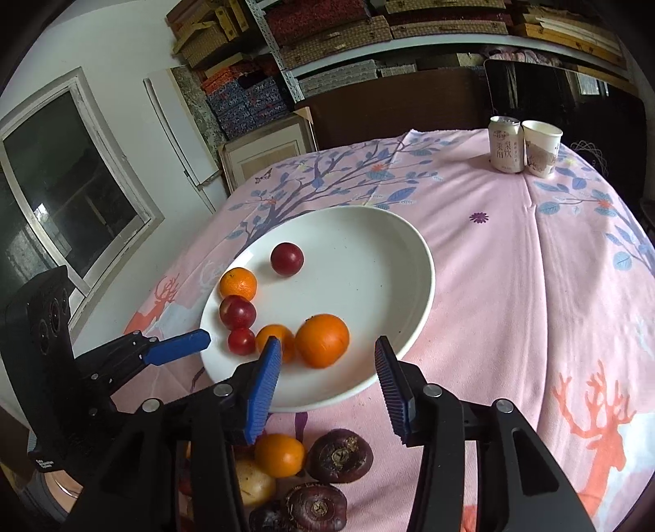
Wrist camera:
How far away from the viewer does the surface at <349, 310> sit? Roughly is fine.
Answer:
24 cm.
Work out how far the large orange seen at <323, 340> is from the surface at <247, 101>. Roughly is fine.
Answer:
Just about 156 cm.
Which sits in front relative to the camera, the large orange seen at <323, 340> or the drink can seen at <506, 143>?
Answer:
Going with the large orange.
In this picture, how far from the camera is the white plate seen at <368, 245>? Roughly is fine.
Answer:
29 cm, roughly.
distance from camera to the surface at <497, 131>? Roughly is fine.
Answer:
Around 28 cm.
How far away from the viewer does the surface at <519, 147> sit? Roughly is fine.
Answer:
Looks like 28 cm.
